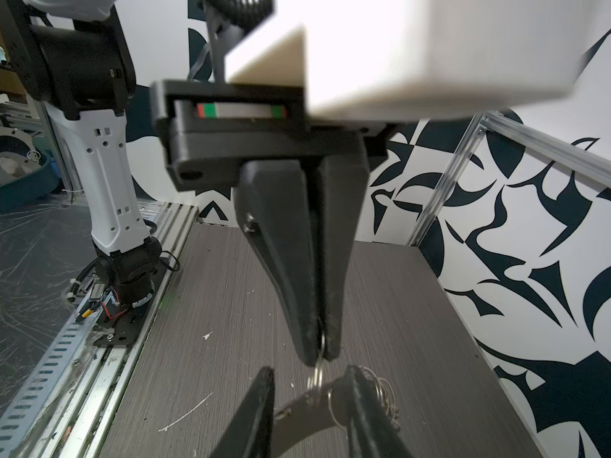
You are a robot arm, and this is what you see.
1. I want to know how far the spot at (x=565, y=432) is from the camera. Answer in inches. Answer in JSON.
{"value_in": 17.4}
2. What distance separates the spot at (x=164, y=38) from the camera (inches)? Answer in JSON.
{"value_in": 22.2}
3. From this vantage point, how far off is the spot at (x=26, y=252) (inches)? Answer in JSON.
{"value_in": 21.2}
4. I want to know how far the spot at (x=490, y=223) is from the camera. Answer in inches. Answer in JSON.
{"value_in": 25.3}
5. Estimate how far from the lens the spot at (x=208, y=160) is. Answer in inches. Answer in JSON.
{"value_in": 3.3}
